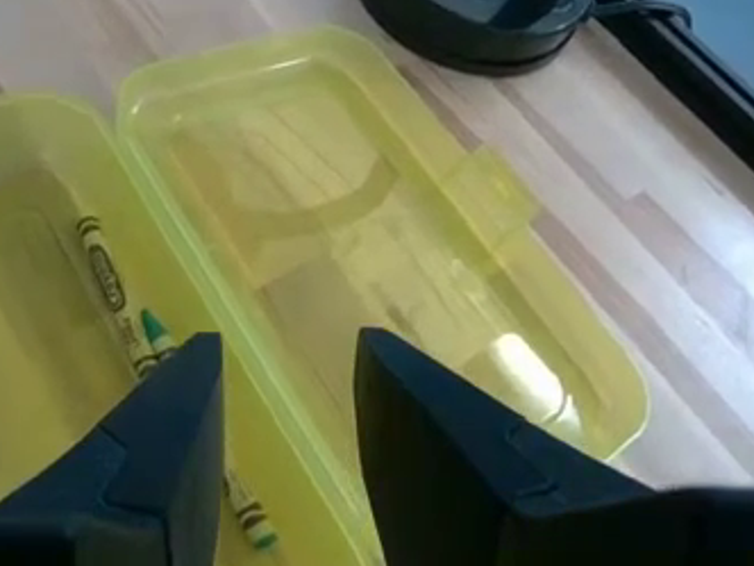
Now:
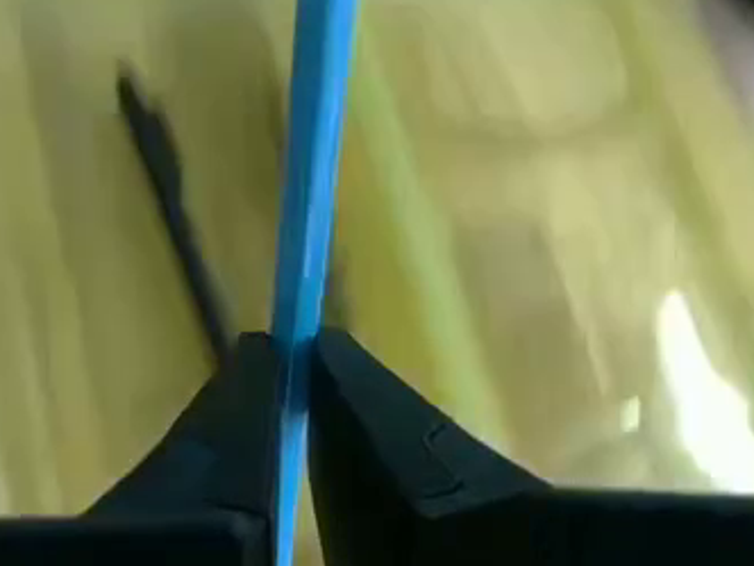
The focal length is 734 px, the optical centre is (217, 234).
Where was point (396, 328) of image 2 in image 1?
[234, 393]
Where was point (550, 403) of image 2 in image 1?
hidden
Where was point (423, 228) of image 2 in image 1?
[236, 302]
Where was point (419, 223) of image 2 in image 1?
[231, 299]
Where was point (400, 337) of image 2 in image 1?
[240, 400]
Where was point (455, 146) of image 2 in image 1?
[244, 227]
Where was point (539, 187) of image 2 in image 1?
[324, 243]
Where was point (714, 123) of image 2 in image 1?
[445, 158]
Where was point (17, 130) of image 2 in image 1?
out of view
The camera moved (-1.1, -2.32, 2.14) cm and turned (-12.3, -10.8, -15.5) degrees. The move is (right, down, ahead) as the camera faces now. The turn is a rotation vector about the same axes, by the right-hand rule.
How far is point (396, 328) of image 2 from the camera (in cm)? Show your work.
In image 1: (234, 393)
Lens distortion: small
With the camera's turn undone = (234, 393) rotated by (12.3, 10.8, 15.5) degrees = (349, 253)
Disparity in y = 253 − 328 = -75 px
Pixels from centre = 253 − 234 = 19 px
Depth = (focal length × move down − pixels from centre × move ahead) ÷ disparity = (734 × (-2.32) − 19 × 2.14) ÷ (-75) = (-1702.88 − 40.66) ÷ (-75) = -1743.54 ÷ (-75) = 23.2 cm
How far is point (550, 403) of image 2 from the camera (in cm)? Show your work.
In image 1: hidden, so can't triangulate
Estimated depth ≈ 24.6 cm
